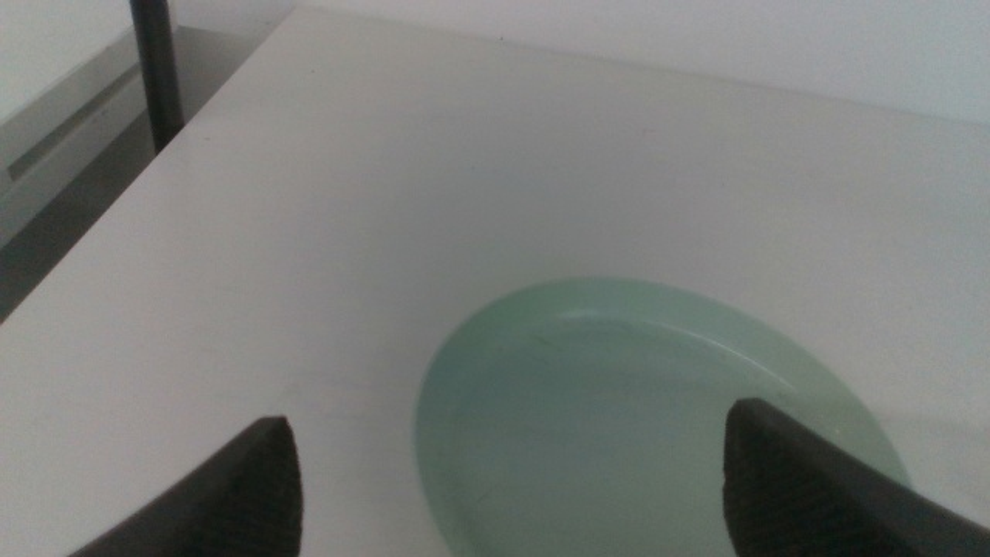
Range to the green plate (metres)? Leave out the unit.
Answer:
0.281
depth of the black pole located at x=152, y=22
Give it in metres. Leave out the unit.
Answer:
0.339
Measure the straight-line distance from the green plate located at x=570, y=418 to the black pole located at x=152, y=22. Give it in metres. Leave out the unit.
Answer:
0.272
